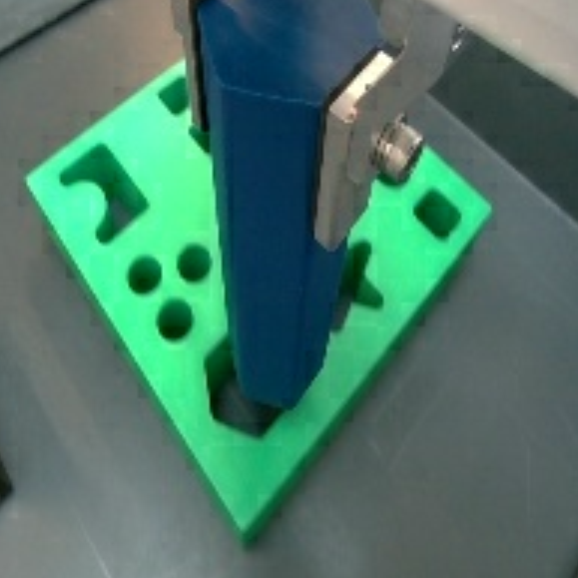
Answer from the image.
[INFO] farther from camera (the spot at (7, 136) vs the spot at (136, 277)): the spot at (7, 136)
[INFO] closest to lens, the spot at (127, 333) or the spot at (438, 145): the spot at (127, 333)
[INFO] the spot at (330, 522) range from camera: 28.8 cm
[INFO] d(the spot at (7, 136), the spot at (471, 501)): 41.4 cm
